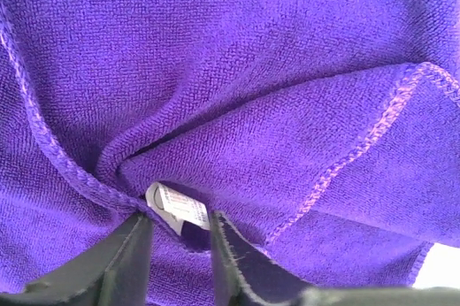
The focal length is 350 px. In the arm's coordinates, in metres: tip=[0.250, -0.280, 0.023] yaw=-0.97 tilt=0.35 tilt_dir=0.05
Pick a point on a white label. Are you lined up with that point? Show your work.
White label: at (180, 205)
Going straight down, the gripper lands at: (179, 216)
Error right in the picture: about 0.000 m
Error up in the picture: about 0.014 m
Picture right, in the arm's axes = (cos(yaw), sin(yaw)) = (cos(-0.97), sin(-0.97)) = (0.565, -0.825)
Picture up, in the arm's axes = (-sin(yaw), cos(yaw)) = (0.825, 0.565)
Move = error right * picture right + error up * picture up = 0.000 * (0.565, -0.825) + 0.014 * (0.825, 0.565) = (0.012, 0.008) m
Target = tip + move = (0.250, -0.280) + (0.012, 0.008) = (0.262, -0.272) m
Distance to move = sqrt(0.012^2 + 0.008^2) = 0.014 m
Lined up (within 0.02 m)? 0.014 < 0.02, so yes
